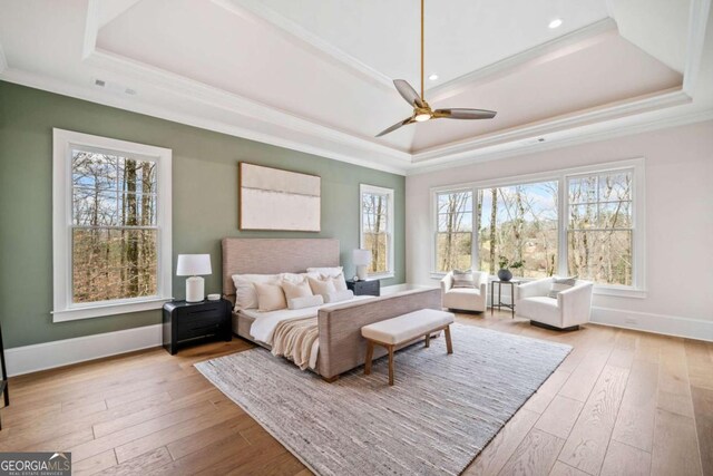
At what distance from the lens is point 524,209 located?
5.86 m

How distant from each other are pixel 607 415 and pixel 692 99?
155 inches

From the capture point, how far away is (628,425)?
2248 mm

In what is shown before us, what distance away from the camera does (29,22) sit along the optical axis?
238cm

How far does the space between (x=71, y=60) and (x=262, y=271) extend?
307cm

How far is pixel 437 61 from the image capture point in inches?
164

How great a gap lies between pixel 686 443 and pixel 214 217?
5046 mm

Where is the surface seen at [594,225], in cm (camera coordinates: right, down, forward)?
(385, -20, 505)

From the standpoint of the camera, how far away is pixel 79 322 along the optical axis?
3.38 metres

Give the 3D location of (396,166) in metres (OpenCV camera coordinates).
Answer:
(0.89, -1.60, 6.99)

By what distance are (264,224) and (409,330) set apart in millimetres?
2924

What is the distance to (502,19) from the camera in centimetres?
339

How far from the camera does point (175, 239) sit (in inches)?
158

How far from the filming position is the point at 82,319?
3398 mm

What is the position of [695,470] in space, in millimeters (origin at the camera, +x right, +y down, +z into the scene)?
(1971, 1353, 1812)

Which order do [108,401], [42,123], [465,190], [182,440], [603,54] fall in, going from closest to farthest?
[182,440], [108,401], [42,123], [603,54], [465,190]

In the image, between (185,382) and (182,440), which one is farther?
(185,382)

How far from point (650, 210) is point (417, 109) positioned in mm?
4107

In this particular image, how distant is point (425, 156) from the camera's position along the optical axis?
6.41 metres

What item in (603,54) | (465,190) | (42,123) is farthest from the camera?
(465,190)

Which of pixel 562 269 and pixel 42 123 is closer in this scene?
pixel 42 123

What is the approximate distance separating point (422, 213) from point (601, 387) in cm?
483

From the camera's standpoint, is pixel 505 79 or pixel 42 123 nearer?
pixel 42 123
